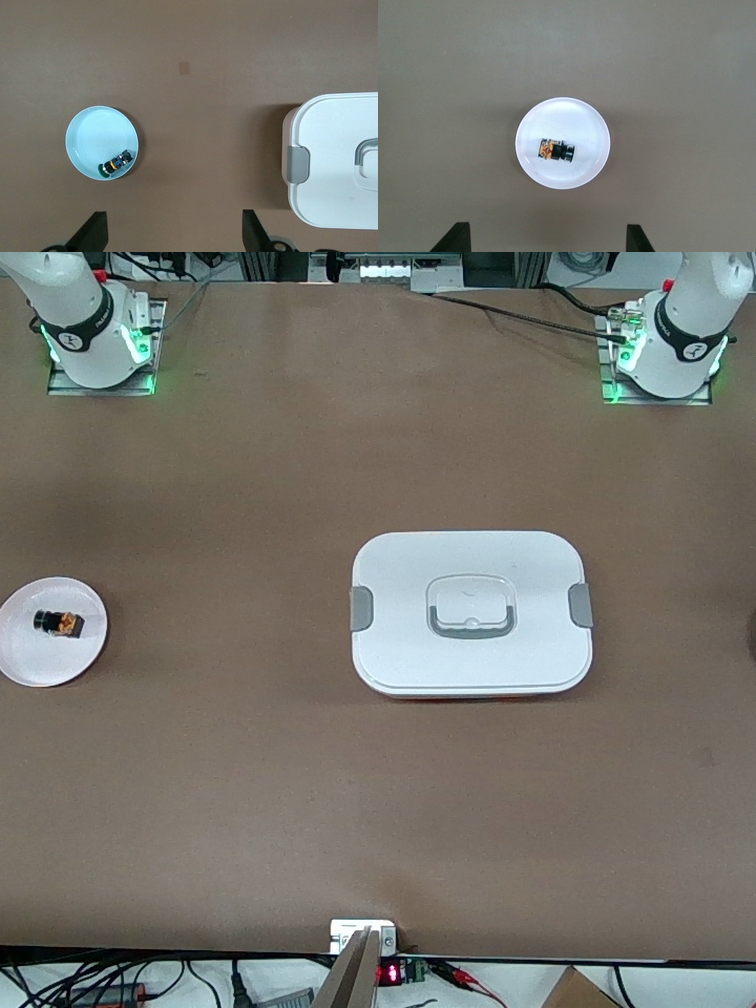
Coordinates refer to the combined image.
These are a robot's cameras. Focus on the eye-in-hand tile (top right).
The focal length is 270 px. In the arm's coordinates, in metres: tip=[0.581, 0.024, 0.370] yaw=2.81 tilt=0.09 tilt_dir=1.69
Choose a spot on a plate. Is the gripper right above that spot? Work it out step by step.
Plate: pixel (587, 115)
Where the gripper would land: (553, 127)
Gap right in the picture ≈ 0.066 m
Gap up in the picture ≈ 0.025 m
Picture right, in the arm's axes = (cos(yaw), sin(yaw)) = (cos(2.81), sin(2.81)) = (-0.946, 0.326)
Picture up, in the arm's axes = (-sin(yaw), cos(yaw)) = (-0.326, -0.946)
Move = gap right * picture right + gap up * picture up = 0.066 * (-0.946, 0.326) + 0.025 * (-0.326, -0.946) = (-0.071, -0.002) m
Goal = tip + move = (0.581, 0.024) + (-0.071, -0.002) = (0.510, 0.022) m
Length of the move = sqrt((-0.071)^2 + (-0.002)^2) = 0.071 m
Lined up (within 0.02 m)? 0.071 >= 0.02, so no
